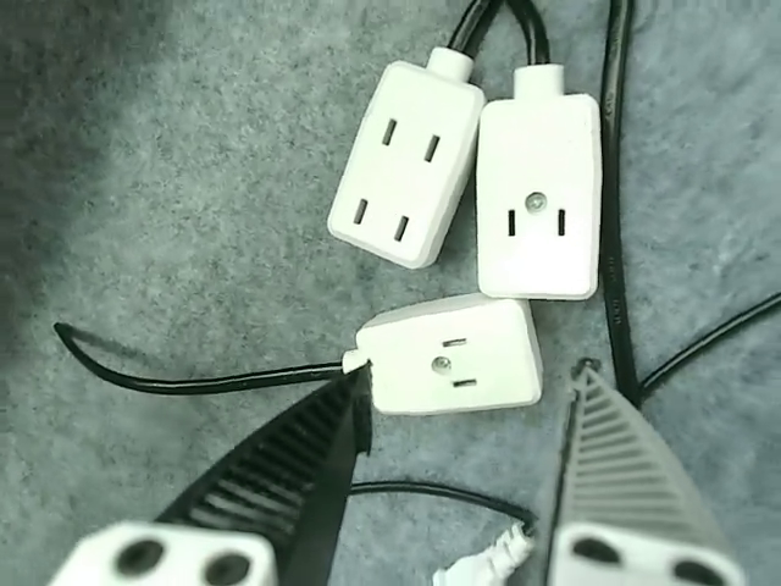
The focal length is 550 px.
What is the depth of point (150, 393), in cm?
20.8
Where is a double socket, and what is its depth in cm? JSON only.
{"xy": [403, 164], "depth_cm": 13.9}
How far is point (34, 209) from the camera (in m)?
0.204
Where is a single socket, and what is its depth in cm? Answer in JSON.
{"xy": [538, 194], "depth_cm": 13.5}
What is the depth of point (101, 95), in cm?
18.5
